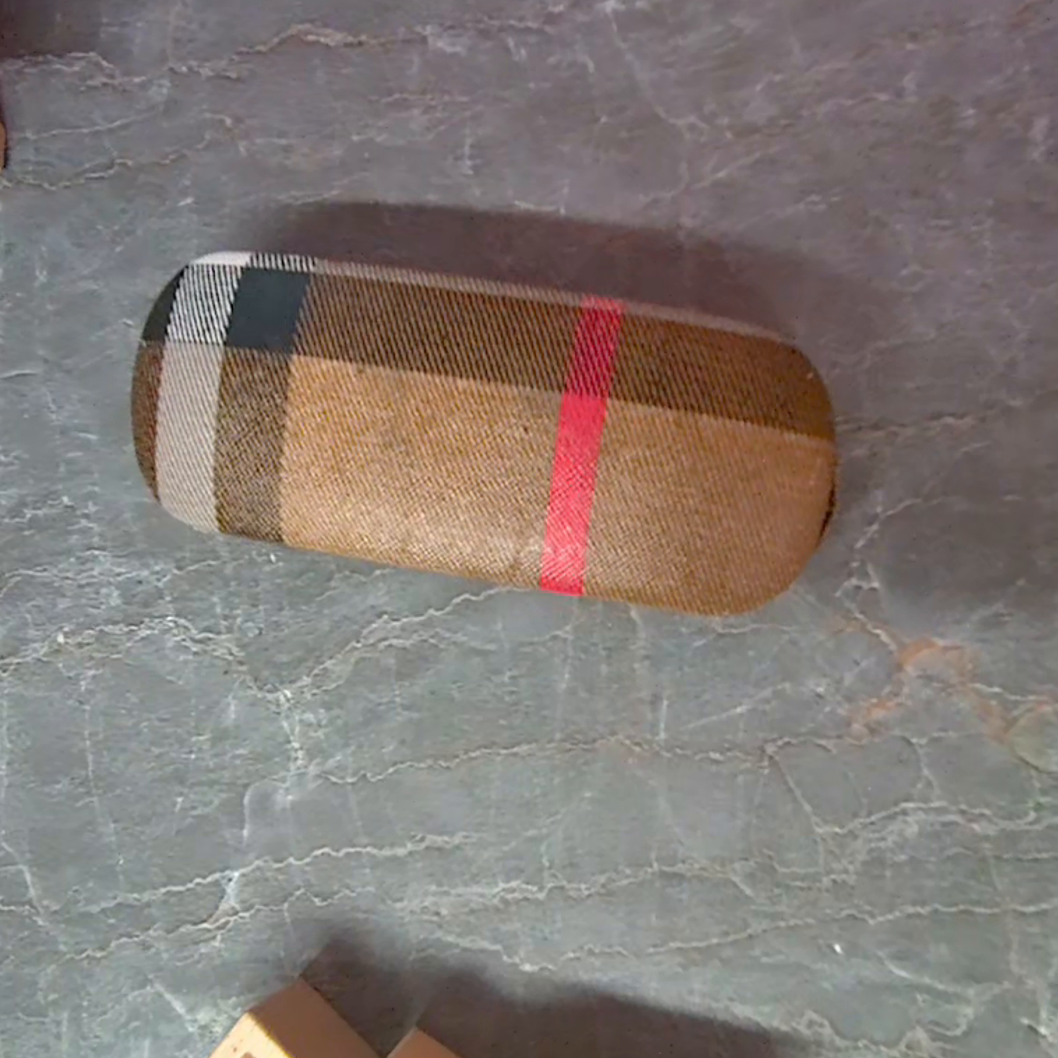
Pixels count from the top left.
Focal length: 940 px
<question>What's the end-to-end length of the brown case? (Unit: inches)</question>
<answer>6.2</answer>
